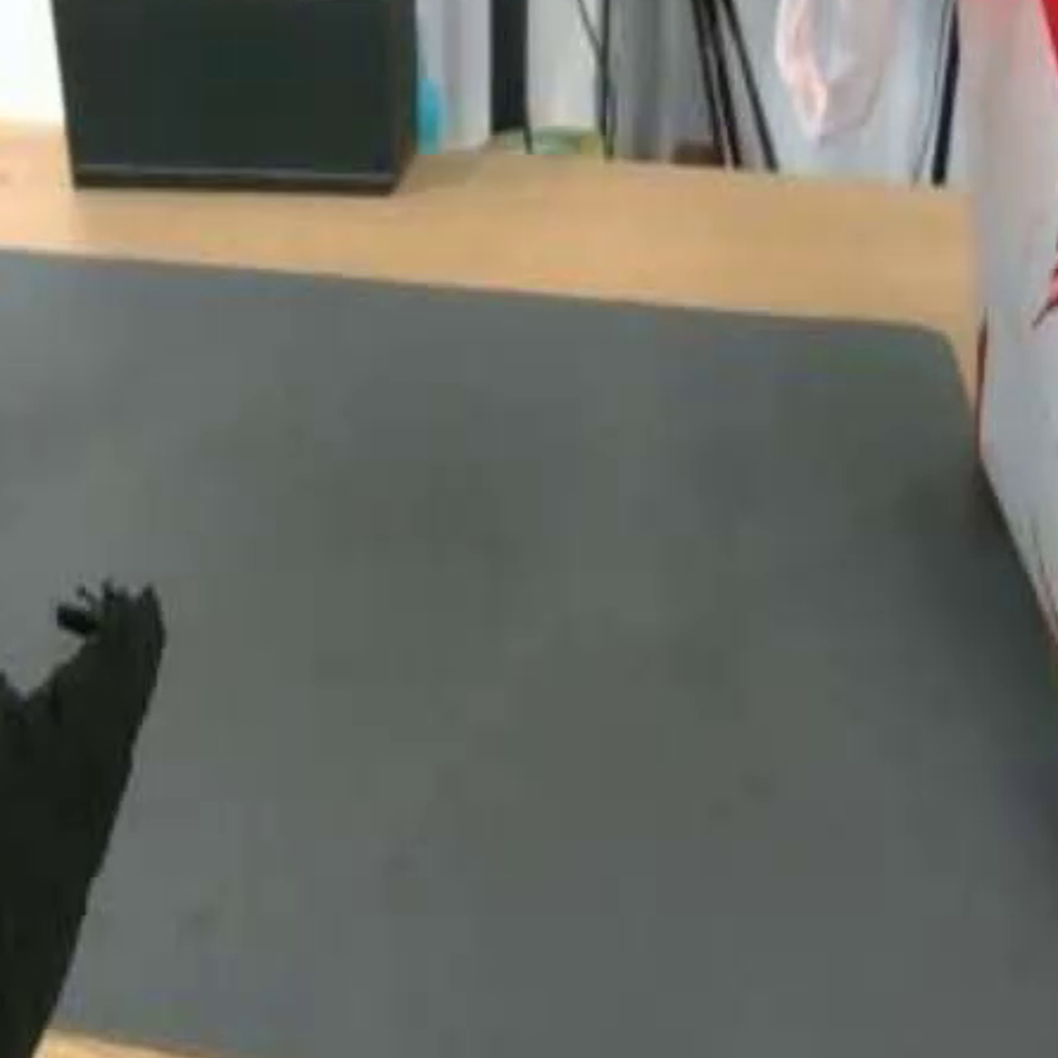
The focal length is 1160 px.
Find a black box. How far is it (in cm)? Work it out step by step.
Pixel: (212, 67)
Opposite edges: (61, 68), (415, 73)
Size in pixels = √((415 - 61)² + (73 - 68)²) = 354 px
Physical size ≈ 21.1 cm
Depth = focal length · physical size / size in pixels = 1160 · 21.1 / 354 = 69.1 cm
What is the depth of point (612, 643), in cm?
35.3
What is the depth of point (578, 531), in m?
0.404
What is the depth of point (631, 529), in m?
0.405
